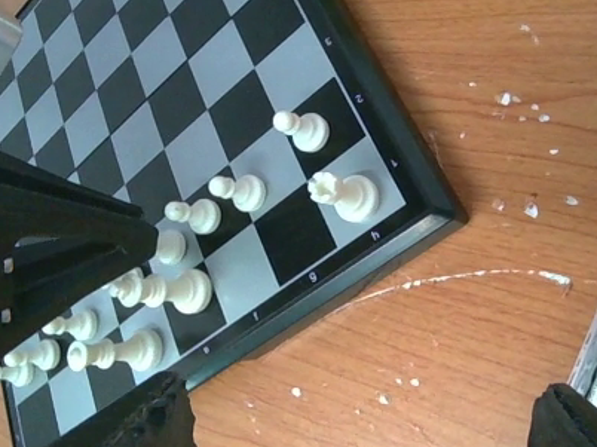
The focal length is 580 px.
Distance the end effector must still advance to come level with the board at pixel (186, 23), in inches? -> 9.0
Where's the board at pixel (186, 23) relative to the claw, left or right? -> left
Give the up/down error between the gripper's forward axis and the board at pixel (186, 23), measured in the wrist camera view. (in inches) Use signs: + is down. -> -0.8
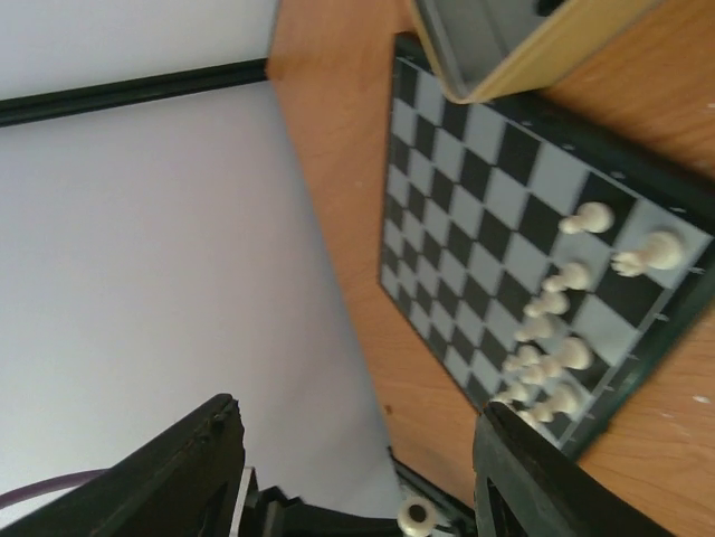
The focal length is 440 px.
Distance the end effector must still advance to come level with the board at pixel (485, 178), in inches? -> 8.8
Where's the board at pixel (485, 178) relative to the claw, left or right? -> right
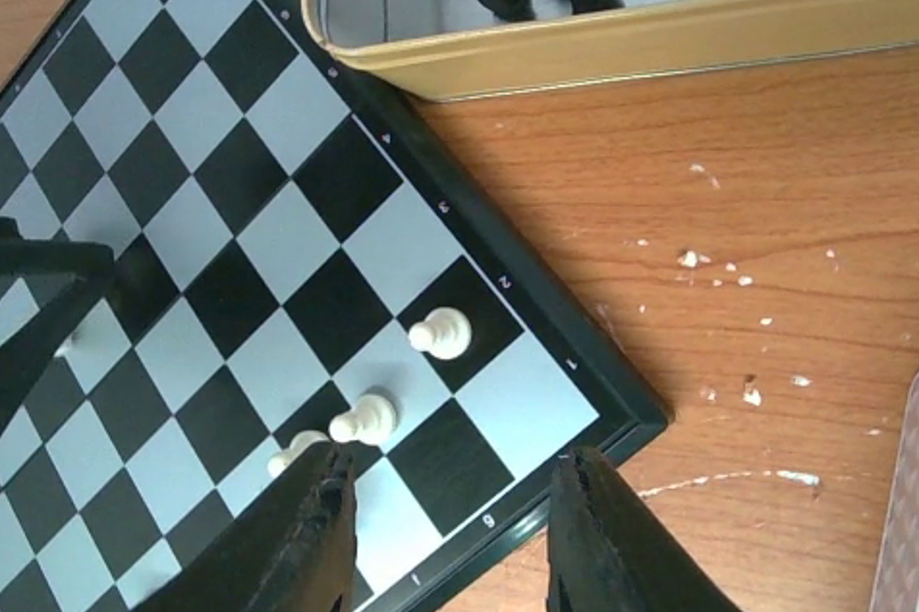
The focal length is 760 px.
Distance the end effector must still advance to come level with the board at pixel (277, 203), in inches? -> 6.7
Where's the board at pixel (277, 203) relative to the claw, left or right? -> left
